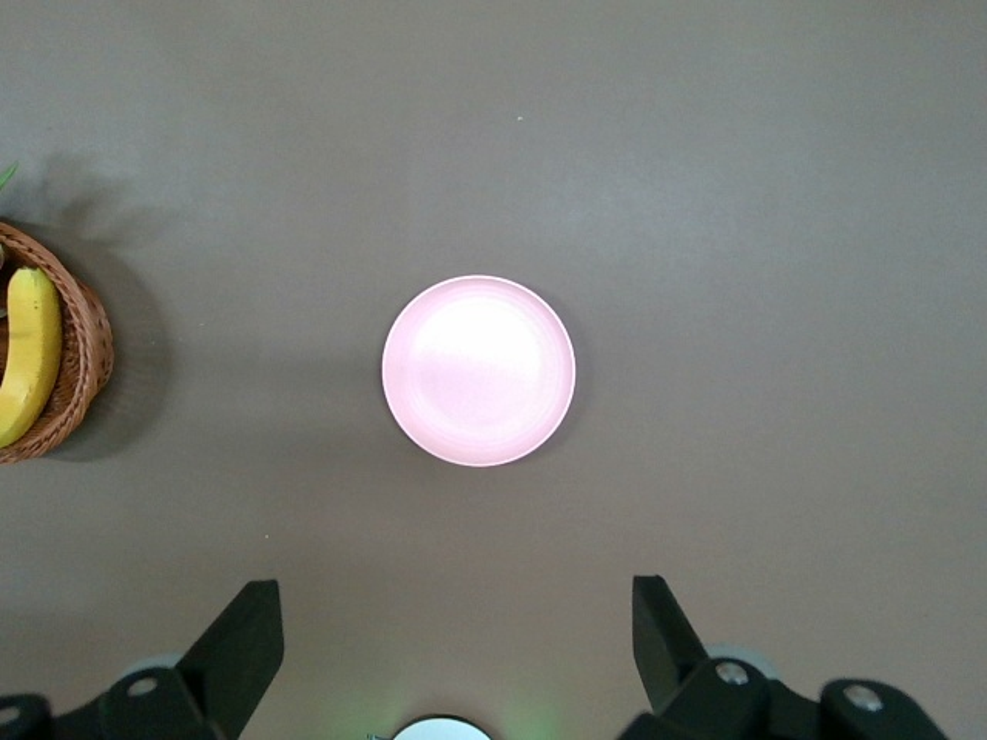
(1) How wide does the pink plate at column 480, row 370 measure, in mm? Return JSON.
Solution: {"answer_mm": 198}
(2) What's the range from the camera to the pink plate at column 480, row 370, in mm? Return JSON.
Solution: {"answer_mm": 624}
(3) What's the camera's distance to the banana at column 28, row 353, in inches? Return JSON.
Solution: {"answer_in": 23.2}
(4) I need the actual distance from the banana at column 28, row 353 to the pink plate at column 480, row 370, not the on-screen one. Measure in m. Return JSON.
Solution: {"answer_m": 0.451}
